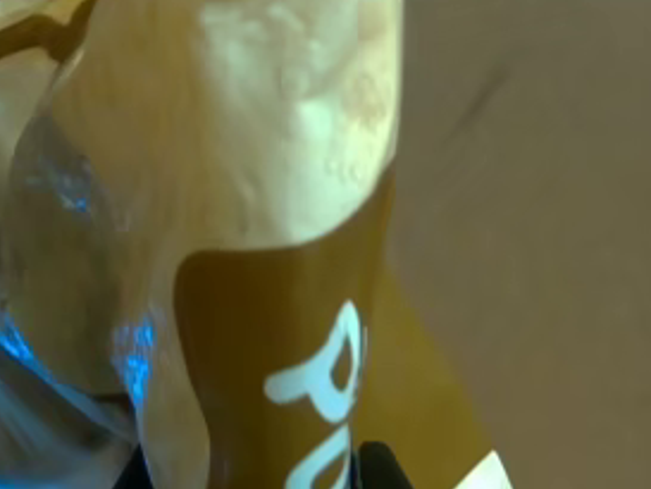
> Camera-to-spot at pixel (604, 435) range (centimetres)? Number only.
40.4
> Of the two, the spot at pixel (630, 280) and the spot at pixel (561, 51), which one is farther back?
spot at pixel (630, 280)
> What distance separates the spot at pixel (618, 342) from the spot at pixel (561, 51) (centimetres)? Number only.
15.7
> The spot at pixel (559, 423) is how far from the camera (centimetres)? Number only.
39.2
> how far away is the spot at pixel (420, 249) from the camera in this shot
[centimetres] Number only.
30.1
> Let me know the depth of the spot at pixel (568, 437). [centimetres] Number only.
40.1
